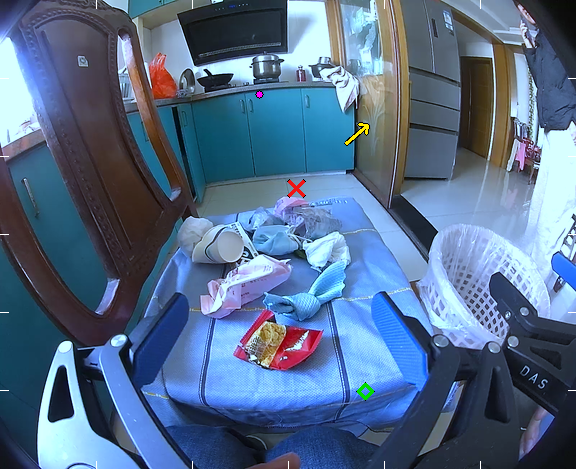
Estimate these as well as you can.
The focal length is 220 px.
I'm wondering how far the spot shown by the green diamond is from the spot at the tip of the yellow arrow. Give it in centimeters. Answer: Roughly 162.3 centimeters.
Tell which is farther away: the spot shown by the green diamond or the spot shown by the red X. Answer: The spot shown by the red X sits farther back.
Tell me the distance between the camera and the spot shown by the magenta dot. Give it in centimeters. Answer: I'd say 139.6 centimeters.
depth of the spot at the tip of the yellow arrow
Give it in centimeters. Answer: That's 138.3 centimeters.
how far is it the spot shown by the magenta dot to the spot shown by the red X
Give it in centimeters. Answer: Roughly 77.0 centimeters.
